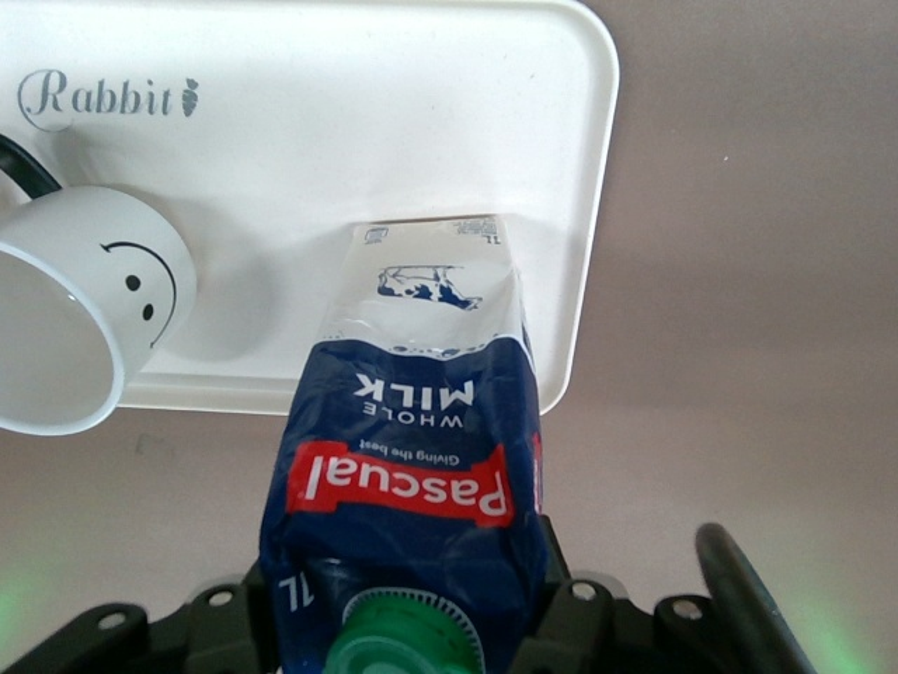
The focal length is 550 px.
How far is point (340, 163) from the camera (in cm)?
26.0
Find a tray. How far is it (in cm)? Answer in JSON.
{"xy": [275, 125], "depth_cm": 25.2}
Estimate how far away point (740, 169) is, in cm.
25.9
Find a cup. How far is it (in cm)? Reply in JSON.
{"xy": [98, 274], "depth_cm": 21.3}
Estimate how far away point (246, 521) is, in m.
0.39
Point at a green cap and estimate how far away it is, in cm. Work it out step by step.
Pixel: (394, 635)
Edge pixels: (338, 634), (465, 634)
Span in the image = 465 - 338 = 127 px
Physical span ≈ 2.6 cm
Distance = focal length × physical span / span in the image = 550 × 2.6 / 127 = 11.3 cm
